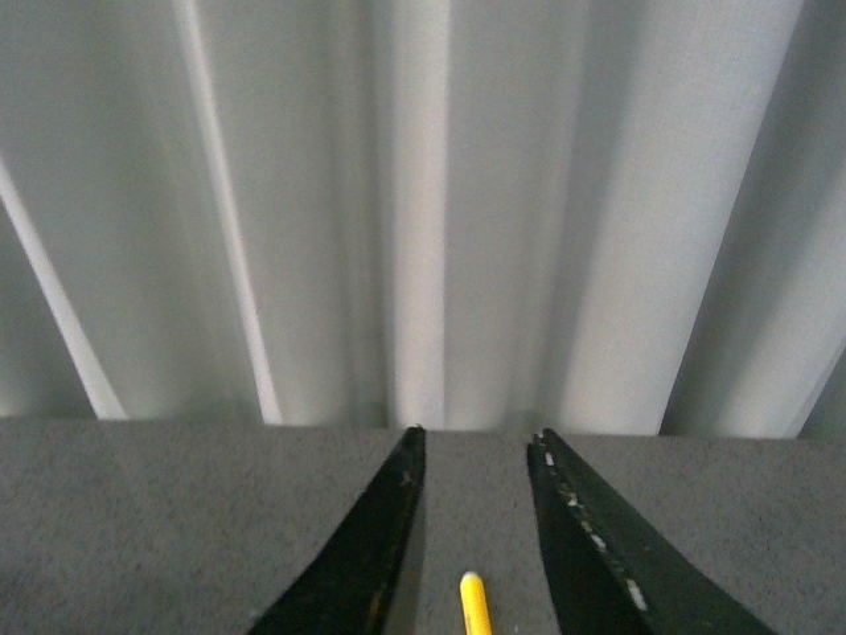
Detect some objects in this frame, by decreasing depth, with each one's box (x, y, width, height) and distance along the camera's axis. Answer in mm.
white curtain: [0, 0, 846, 437]; 408 mm
yellow marker: [460, 572, 32, 63]; 362 mm

